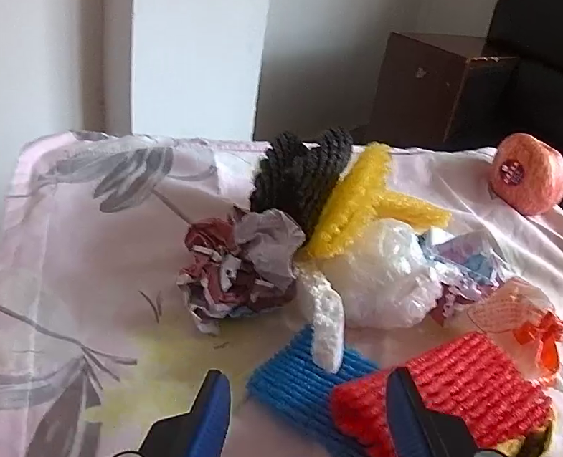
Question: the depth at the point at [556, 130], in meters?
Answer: 1.012m

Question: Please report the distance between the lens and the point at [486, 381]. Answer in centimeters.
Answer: 17.9cm

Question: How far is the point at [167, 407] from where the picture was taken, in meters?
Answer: 0.191m

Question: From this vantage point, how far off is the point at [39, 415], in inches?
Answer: 6.7in

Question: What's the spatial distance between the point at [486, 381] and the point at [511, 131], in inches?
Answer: 41.7in

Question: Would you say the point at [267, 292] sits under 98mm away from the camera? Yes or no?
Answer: No

